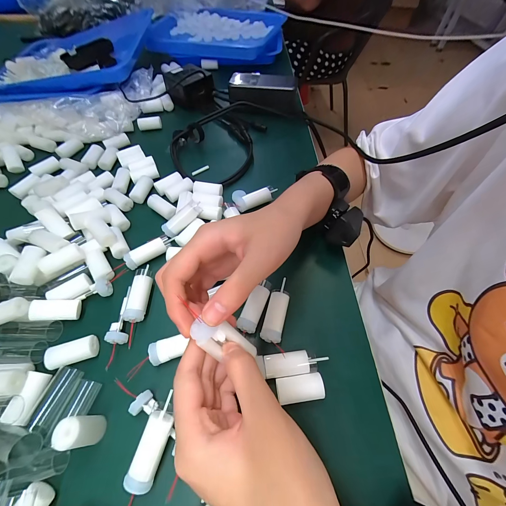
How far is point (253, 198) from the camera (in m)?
0.340
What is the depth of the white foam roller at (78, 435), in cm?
19.8
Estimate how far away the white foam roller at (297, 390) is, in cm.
22.3
